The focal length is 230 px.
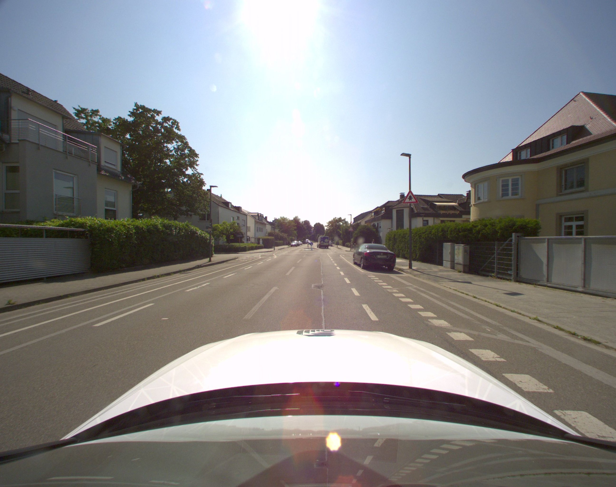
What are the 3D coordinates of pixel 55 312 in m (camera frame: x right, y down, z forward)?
(-5.73, 1.54, 5.15)

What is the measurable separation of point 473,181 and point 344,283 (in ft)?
60.4

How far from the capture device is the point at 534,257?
8365 millimetres

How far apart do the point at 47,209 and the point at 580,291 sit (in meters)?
22.5

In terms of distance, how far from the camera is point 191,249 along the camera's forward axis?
18.7 meters

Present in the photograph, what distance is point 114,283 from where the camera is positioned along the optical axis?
8.82 metres

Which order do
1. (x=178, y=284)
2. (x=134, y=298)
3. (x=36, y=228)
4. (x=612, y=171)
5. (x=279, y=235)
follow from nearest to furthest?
1. (x=134, y=298)
2. (x=178, y=284)
3. (x=36, y=228)
4. (x=612, y=171)
5. (x=279, y=235)

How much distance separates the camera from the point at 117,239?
1143 cm

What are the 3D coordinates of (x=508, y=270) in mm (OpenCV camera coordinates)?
(8307, 1182, 9750)

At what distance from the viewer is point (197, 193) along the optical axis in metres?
26.5

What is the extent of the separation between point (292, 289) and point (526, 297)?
257 inches

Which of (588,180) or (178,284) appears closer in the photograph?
(178,284)

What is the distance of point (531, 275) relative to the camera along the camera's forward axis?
848 cm

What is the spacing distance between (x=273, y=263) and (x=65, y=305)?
10.4m

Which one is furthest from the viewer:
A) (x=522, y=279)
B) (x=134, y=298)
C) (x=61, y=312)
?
(x=522, y=279)

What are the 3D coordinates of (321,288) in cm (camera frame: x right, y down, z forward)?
(31, 145, 736)

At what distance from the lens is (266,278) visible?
9.40 meters

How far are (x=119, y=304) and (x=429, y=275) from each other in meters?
11.3

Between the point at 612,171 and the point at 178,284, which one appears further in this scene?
the point at 612,171

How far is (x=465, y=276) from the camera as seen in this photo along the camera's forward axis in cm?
1012

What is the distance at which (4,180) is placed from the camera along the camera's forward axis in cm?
1127

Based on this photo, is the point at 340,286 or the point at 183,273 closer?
the point at 340,286

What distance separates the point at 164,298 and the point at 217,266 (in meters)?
9.11
